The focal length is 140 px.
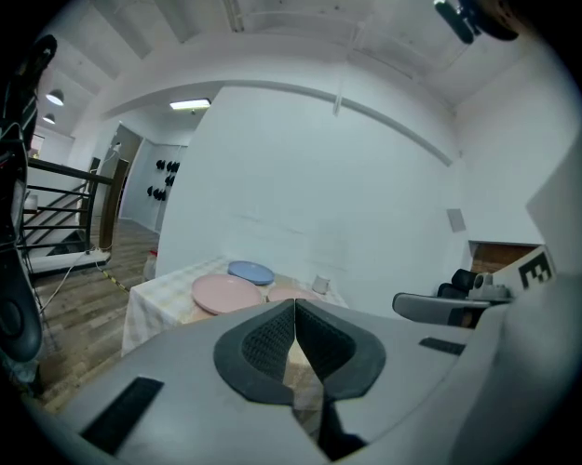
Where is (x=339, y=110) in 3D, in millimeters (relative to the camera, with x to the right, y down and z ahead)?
(376, -957, 851)

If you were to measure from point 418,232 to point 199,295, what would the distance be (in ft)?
4.542

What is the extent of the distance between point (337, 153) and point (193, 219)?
108.9 centimetres

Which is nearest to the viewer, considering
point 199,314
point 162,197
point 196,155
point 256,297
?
point 199,314

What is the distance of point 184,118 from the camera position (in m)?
2.820

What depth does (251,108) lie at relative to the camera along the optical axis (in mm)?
849

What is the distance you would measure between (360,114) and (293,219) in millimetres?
1015

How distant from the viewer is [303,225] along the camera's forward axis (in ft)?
2.824

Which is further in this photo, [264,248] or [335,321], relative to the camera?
[264,248]

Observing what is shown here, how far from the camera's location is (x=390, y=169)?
2.817 ft

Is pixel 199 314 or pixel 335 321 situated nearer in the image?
pixel 335 321

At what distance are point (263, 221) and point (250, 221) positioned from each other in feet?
0.274

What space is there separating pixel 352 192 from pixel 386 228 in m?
0.351

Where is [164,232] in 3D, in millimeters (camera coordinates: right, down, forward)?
(-960, -3, 852)

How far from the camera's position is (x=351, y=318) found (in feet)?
0.244

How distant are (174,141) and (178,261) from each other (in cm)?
422.6

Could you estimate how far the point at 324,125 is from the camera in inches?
33.54

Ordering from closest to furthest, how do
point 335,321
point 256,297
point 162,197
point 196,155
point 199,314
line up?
1. point 335,321
2. point 199,314
3. point 256,297
4. point 196,155
5. point 162,197

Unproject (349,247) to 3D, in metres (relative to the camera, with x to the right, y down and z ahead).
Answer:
(0.379, 0.100, 0.863)

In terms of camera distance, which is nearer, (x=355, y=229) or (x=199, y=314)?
(x=199, y=314)

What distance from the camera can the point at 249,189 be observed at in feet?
2.809

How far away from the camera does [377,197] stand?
861mm

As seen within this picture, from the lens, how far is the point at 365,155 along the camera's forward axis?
0.856 metres
